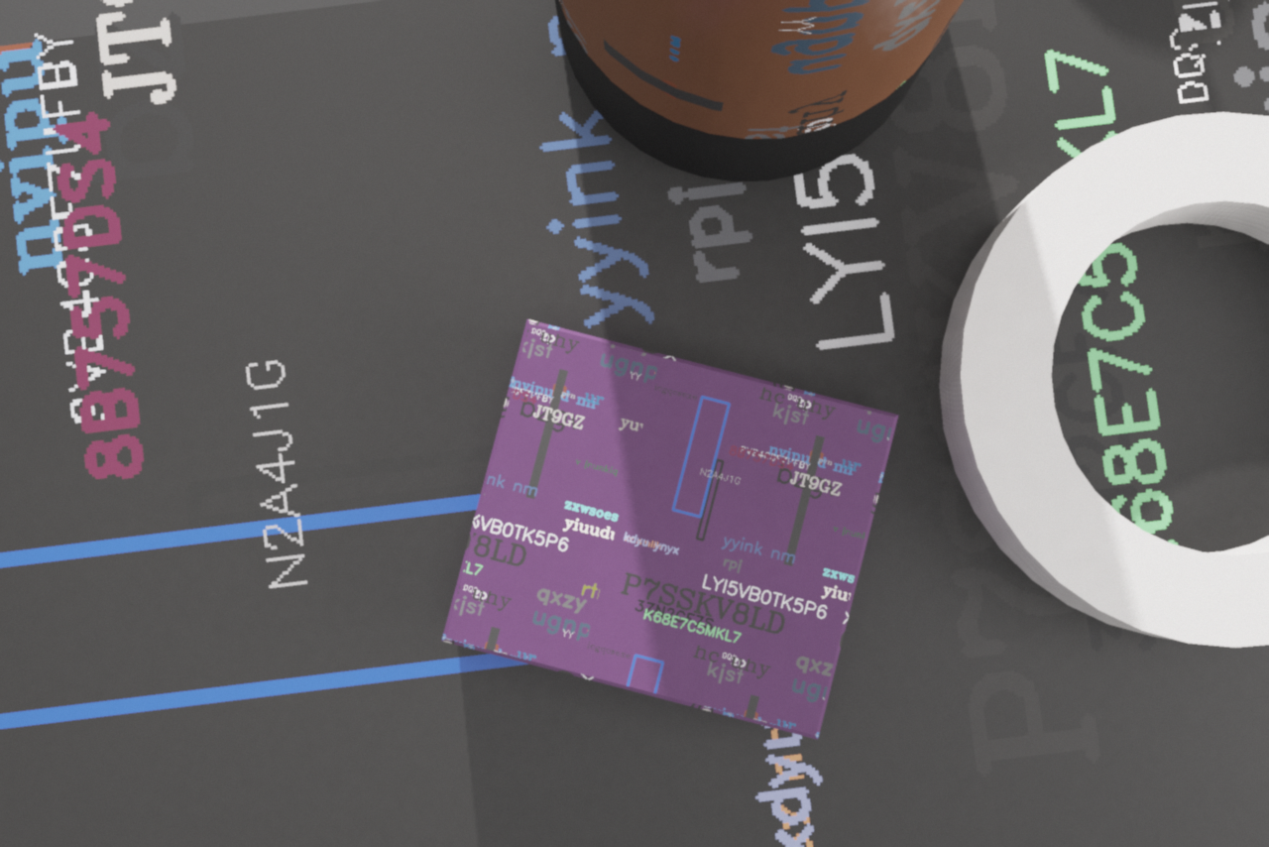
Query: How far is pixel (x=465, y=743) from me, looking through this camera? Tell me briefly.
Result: Around 35.8 cm.
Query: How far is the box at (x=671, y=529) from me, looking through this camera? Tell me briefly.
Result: Around 33.4 cm.
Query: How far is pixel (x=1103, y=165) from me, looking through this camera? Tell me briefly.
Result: Around 34.3 cm.
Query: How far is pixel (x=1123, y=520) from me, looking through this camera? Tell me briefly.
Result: Around 33.8 cm.
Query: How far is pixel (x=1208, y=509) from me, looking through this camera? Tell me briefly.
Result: Around 36.2 cm.
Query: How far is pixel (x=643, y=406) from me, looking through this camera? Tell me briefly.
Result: Around 33.5 cm.
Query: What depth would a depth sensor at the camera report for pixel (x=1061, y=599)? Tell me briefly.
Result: 35.9 cm, roughly.
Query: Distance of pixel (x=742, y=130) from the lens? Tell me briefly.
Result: Around 32.1 cm.
